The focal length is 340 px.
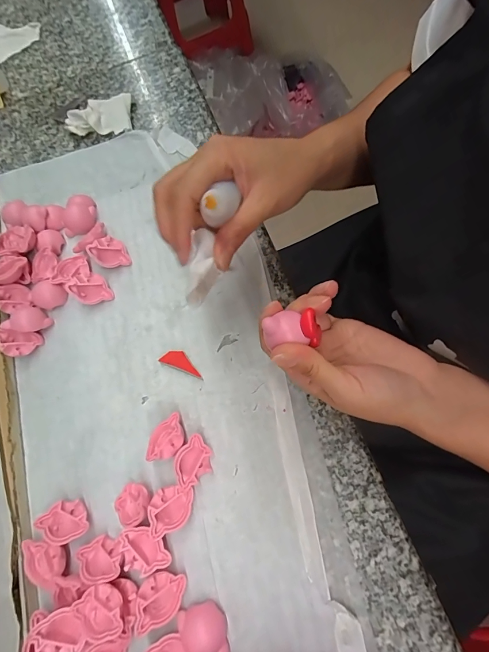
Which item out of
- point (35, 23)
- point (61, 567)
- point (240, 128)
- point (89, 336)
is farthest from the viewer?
point (240, 128)

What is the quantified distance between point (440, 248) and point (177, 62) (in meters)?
0.394

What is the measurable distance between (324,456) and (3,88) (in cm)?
57.9

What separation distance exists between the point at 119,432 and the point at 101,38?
51.3 centimetres

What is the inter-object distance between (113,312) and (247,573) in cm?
23.0

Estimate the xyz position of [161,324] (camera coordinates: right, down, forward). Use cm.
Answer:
(-7.3, -0.1, 29.8)

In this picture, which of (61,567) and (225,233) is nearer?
(225,233)

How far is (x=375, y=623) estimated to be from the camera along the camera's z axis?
219mm

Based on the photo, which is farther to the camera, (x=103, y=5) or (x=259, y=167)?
(x=103, y=5)

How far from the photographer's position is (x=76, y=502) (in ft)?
0.828

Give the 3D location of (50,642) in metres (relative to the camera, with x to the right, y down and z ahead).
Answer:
(-0.122, 0.199, 0.214)

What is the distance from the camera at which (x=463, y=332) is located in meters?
0.226

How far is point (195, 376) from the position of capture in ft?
0.911

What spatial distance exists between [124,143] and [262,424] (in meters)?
0.333

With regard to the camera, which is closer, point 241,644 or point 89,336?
point 241,644

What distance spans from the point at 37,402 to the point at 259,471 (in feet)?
0.630

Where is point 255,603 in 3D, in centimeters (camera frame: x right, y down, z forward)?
(0.7, 18.5, 22.7)

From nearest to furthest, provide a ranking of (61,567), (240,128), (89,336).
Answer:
(61,567)
(89,336)
(240,128)

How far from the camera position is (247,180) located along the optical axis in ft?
0.681

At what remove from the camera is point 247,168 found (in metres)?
0.204

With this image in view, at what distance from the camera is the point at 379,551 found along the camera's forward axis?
0.230 metres

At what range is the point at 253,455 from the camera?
0.255 metres

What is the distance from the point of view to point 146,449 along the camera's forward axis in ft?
0.846
